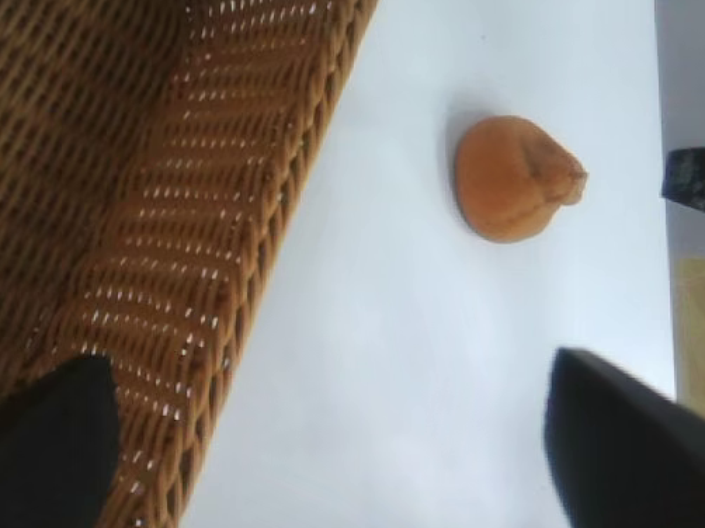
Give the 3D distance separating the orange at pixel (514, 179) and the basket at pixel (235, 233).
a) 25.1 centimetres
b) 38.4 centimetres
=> a) 25.1 centimetres
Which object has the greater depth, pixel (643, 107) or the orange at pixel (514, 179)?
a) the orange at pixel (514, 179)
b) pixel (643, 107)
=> b) pixel (643, 107)
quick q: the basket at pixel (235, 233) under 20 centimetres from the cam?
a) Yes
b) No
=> b) No
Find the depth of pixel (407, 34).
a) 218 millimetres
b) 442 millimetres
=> b) 442 millimetres
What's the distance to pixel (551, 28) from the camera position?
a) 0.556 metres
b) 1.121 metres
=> a) 0.556 metres
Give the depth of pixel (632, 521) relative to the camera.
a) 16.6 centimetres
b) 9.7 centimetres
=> b) 9.7 centimetres
